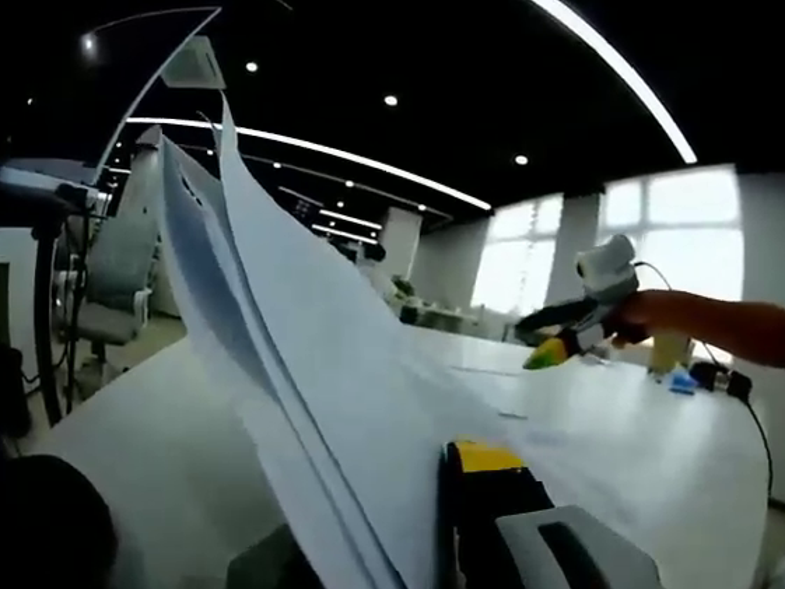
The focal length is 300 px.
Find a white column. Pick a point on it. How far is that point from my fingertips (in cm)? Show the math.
Where the fingertips would meet: pixel (430, 417), depth: about 12.4 cm
White column: pixel (400, 235), depth: about 610.8 cm
Forward = object depth - fingertip depth = 610.8 - 12.4 = 598.4 cm
Right of the fingertips: about -73.5 cm
Down from the fingertips: about -148.3 cm
Total distance = sqrt(forward^2 + right^2 + down^2) = sqrt(598.4^2 + (-73.5)^2 + (-148.3)^2) = 620.9 cm
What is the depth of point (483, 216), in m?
5.400
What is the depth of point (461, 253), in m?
5.836
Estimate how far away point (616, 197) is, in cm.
278.2
